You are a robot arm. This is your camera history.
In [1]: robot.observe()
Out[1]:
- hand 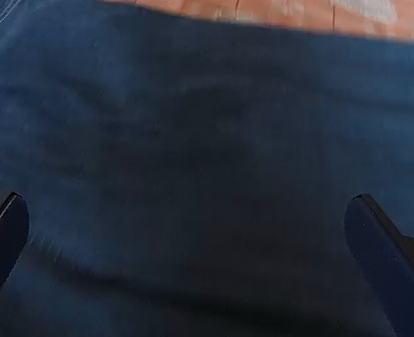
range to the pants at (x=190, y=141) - 20cm
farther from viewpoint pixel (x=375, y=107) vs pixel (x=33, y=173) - pixel (x=375, y=107)
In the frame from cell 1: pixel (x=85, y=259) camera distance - 17cm
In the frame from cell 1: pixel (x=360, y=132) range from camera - 21cm
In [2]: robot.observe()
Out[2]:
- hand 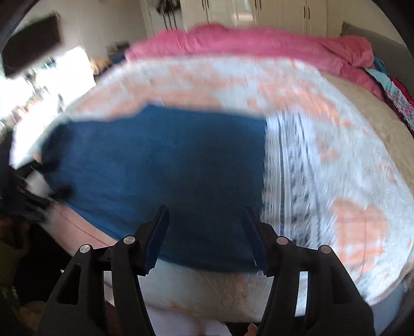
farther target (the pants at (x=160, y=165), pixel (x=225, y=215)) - the pants at (x=160, y=165)
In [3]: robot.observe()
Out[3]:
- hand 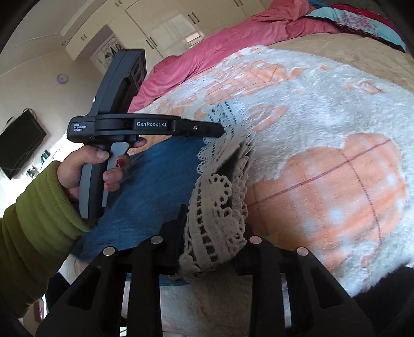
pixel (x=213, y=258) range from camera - 7cm
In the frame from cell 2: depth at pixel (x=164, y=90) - 34cm
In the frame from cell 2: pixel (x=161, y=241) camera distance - 9cm
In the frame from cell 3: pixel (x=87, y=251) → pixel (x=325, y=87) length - 43cm
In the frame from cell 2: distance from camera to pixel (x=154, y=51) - 63cm
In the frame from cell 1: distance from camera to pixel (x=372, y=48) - 24cm
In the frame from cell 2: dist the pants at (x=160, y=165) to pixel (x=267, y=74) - 41cm
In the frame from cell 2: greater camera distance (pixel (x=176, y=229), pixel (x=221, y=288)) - pixel (x=176, y=229)
